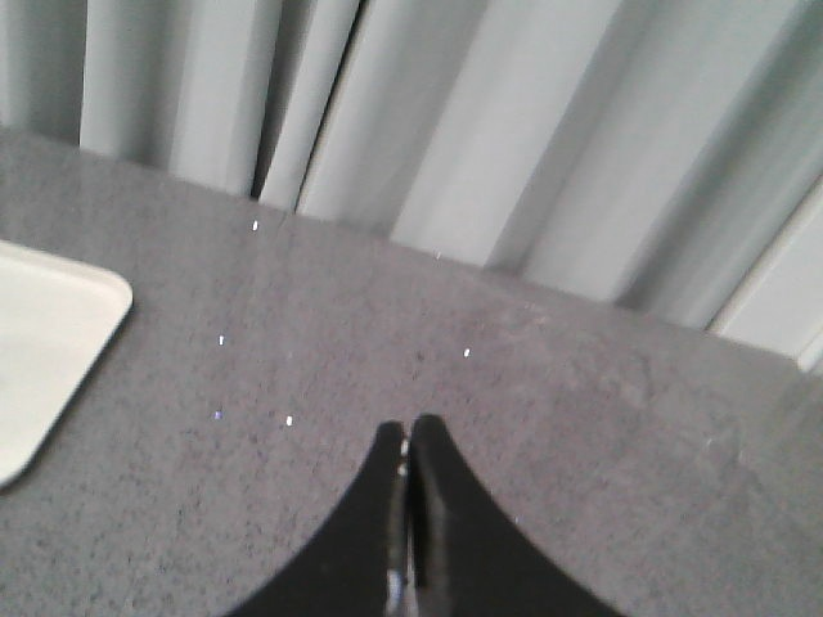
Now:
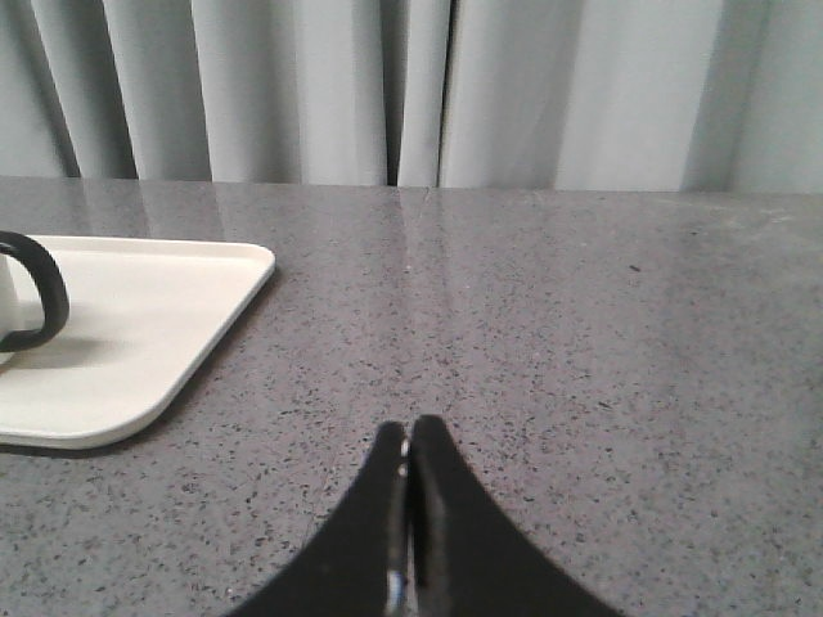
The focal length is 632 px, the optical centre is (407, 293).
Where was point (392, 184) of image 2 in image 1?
[255, 196]
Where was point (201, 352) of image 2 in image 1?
[59, 412]
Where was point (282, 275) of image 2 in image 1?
[136, 310]
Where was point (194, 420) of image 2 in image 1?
[48, 476]
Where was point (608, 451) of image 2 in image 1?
hidden
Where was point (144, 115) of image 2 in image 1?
[17, 63]
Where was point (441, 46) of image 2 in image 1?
[323, 104]
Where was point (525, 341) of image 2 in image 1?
[319, 425]
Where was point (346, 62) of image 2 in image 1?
[234, 90]
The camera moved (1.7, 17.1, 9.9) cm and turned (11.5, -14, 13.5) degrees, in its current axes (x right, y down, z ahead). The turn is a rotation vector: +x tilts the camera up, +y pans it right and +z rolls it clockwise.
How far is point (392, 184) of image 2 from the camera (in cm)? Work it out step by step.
In image 1: (255, 196)
Lens distortion: small
Corrected for the turn = (255, 196) rotated by (-11.5, 14, -13.5) degrees = (409, 343)
Disparity in y = 343 - 184 = 159 px
Pixels from centre = 343 - 293 = 50 px
Depth = (focal length × move down - pixels from centre × move ahead) / disparity = (632 × 17.1 - 50 × 9.9) / 159 = (10807.2 - 495) / 159 = 10312.2 / 159 = 64.9 cm
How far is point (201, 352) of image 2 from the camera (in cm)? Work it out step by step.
In image 1: (59, 412)
Lens distortion: small
Corrected for the turn = (59, 412) rotated by (-11.5, 14, -13.5) degrees = (272, 592)
Disparity in y = 592 - 352 = 240 px
Pixels from centre = 592 - 293 = 299 px
Depth = (focal length × move down - pixels from centre × move ahead) / disparity = (632 × 17.1 - 299 × 9.9) / 240 = (10807.2 - 2960.1) / 240 = 7847.1 / 240 = 32.7 cm
